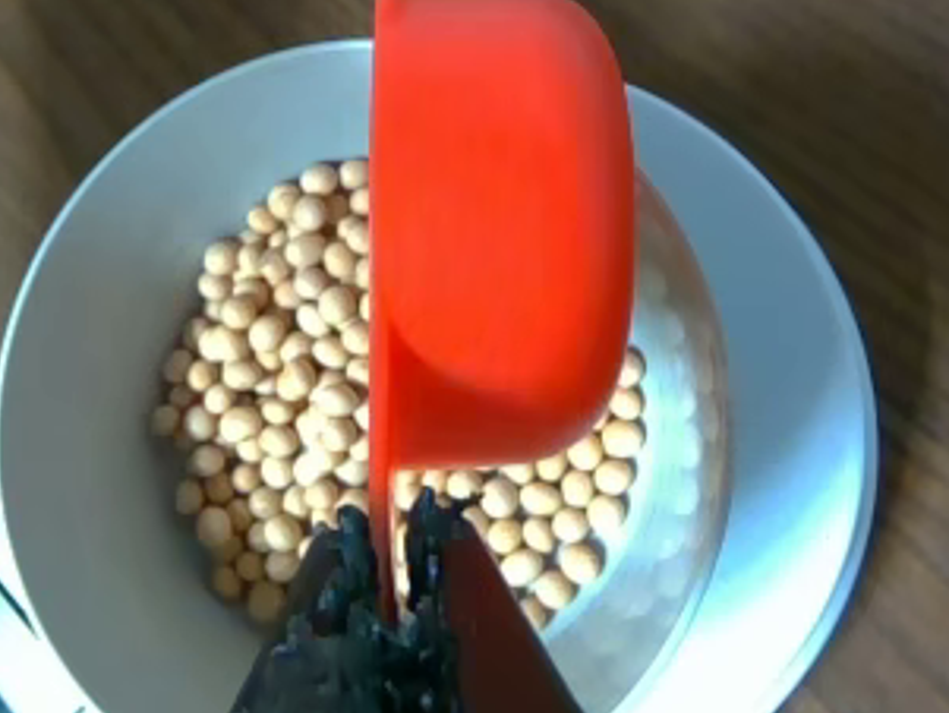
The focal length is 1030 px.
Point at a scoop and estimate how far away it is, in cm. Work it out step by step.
Pixel: (496, 96)
Opposite edges: (373, 272), (632, 272)
Apparent size = 632 - 373 = 259 px
True size: about 2.6 cm
Distance from the camera = focal length * true size / apparent size = 1030 * 2.6 / 259 = 10.3 cm
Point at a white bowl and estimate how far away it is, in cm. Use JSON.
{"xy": [156, 645], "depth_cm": 17.6}
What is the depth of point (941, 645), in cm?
20.0
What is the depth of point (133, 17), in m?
0.289
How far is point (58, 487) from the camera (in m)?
0.180
